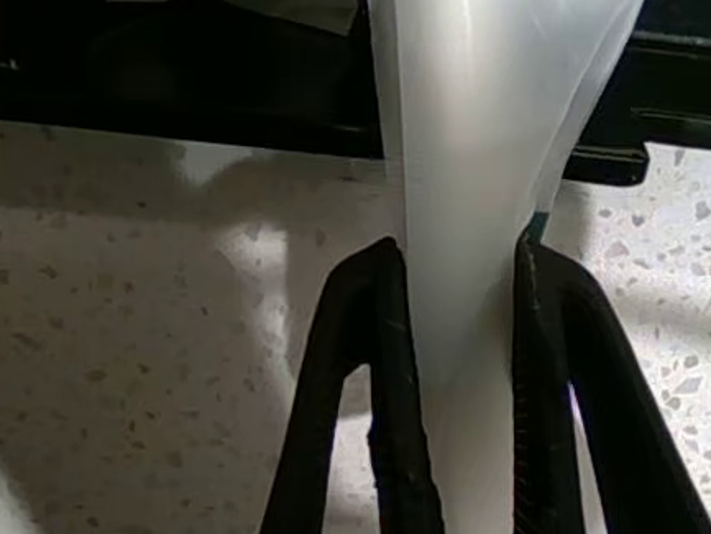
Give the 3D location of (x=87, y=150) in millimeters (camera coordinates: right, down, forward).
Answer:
(-46, -20, 188)

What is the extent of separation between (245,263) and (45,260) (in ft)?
0.121

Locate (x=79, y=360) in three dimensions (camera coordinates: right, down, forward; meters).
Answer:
(-0.054, 0.019, 0.211)

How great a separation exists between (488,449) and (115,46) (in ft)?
0.232

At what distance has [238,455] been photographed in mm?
225

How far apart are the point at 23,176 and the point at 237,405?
0.062 m

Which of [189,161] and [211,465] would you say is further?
[211,465]

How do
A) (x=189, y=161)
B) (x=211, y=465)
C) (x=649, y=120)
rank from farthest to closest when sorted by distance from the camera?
(x=211, y=465) → (x=189, y=161) → (x=649, y=120)

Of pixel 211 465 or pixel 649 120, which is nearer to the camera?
pixel 649 120

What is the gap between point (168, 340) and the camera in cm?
20.9

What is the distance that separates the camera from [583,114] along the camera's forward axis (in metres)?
0.131

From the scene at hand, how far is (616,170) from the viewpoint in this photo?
0.132 m

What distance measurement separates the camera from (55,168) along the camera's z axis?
189 mm

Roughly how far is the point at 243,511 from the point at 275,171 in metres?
0.083

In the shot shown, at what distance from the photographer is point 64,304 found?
8.02 inches

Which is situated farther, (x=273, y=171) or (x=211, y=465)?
(x=211, y=465)

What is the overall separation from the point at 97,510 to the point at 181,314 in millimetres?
55

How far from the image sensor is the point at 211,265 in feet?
0.658

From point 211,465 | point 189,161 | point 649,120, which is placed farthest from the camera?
point 211,465

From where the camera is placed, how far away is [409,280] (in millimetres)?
131

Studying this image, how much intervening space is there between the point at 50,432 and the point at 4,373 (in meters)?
0.017

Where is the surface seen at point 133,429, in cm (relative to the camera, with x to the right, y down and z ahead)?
(-4.6, 3.4, 22.0)

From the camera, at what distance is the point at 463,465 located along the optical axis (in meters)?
0.138
